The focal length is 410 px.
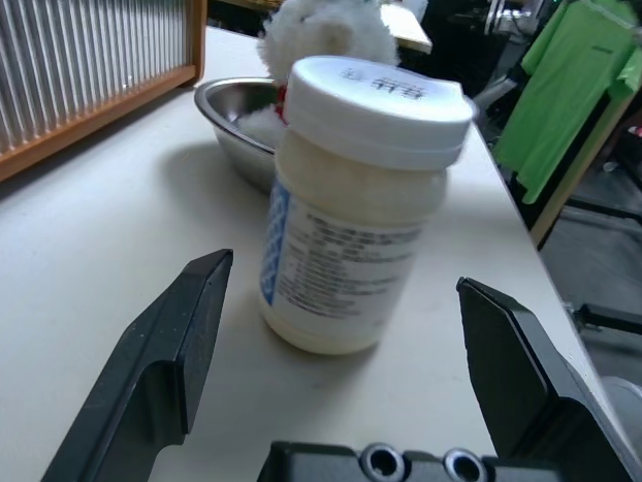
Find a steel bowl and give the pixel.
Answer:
(233, 124)

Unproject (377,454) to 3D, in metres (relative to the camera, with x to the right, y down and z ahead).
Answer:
(0.008, 0.032, 0.060)

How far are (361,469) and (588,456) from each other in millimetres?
39

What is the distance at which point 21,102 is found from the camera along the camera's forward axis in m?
0.218

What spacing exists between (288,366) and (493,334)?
9.1 centimetres

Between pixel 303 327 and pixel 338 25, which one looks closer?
pixel 303 327

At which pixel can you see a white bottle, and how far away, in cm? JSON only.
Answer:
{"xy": [355, 201], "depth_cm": 12.3}

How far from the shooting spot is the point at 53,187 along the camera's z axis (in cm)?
22.8

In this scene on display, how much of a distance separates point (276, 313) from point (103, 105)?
0.708ft

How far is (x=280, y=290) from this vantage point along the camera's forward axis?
151 mm

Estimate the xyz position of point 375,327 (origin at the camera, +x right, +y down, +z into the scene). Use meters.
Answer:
(0.021, 0.034, 0.158)

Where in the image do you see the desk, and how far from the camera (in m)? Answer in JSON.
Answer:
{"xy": [84, 244], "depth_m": 0.192}

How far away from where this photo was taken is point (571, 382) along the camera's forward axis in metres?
0.071

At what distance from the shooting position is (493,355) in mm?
89

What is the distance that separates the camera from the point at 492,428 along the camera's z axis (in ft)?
0.281

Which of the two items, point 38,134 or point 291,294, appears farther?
point 38,134

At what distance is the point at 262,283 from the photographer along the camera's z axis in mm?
162

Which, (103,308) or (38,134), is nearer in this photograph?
(103,308)

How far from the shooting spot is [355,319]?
14.8 centimetres

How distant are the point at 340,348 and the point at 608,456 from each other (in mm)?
102

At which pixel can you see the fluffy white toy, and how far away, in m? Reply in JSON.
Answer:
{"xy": [326, 32], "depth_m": 0.208}
